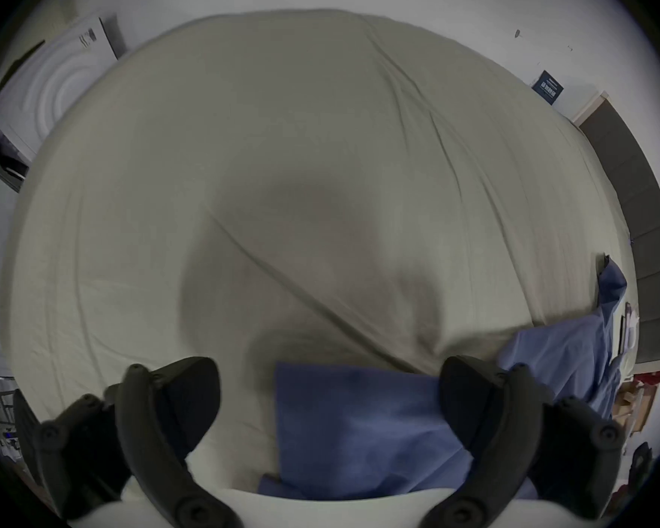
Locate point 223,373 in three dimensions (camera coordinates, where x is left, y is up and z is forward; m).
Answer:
(0.062, -0.064, 0.104)

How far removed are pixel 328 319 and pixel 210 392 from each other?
0.237ft

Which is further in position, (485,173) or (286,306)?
(485,173)

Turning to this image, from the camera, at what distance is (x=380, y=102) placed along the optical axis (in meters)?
0.169

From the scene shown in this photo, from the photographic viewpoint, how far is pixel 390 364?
0.377ft

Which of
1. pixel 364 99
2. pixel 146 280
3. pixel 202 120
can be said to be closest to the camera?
pixel 146 280

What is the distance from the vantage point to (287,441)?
0.273 feet

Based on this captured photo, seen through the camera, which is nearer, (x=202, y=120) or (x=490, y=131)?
(x=202, y=120)

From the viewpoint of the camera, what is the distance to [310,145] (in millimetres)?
146

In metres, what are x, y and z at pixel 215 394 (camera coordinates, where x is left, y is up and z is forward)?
(0.051, -0.059, 0.075)

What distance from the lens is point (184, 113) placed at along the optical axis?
0.488 ft

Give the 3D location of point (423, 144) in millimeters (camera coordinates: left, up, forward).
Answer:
(-84, 107, 159)

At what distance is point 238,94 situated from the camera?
0.159 meters

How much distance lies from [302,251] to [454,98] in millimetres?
289

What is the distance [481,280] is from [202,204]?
20.9cm

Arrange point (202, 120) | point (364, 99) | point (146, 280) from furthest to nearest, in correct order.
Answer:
point (364, 99)
point (202, 120)
point (146, 280)

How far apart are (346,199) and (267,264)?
66mm

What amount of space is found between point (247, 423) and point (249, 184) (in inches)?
6.07

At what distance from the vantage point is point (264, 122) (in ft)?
0.490

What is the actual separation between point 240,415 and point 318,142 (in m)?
0.195

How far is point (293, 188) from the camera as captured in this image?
5.34 inches

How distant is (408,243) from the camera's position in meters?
0.134

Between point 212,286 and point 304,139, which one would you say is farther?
point 304,139
